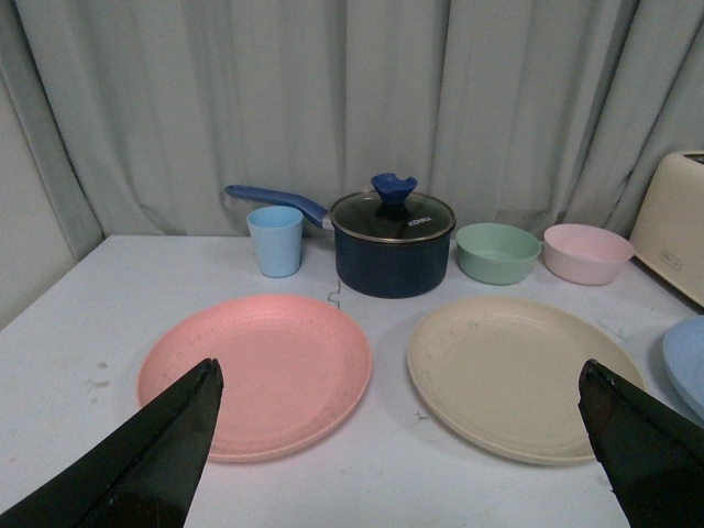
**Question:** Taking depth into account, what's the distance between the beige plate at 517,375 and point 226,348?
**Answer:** The distance is about 314 millimetres.

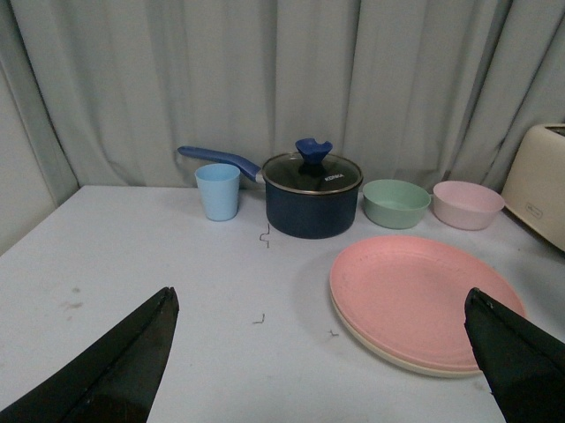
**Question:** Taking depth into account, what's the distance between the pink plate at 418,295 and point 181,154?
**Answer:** The distance is about 473 millimetres.

